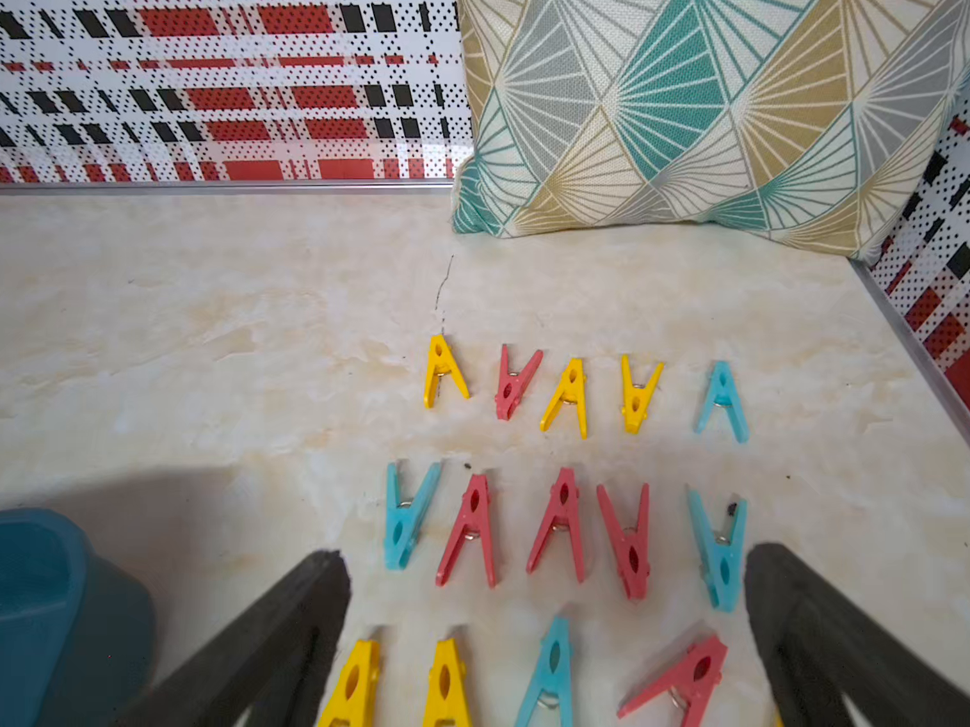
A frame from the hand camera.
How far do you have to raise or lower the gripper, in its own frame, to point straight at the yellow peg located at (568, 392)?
It's 2.9 in down.
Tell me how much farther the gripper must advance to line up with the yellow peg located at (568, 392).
About 7.2 in, forward only.
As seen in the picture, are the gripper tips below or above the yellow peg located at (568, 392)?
In the picture, the gripper tips are below the yellow peg located at (568, 392).
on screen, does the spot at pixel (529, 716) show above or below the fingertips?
The spot at pixel (529, 716) appears below the fingertips in the image.
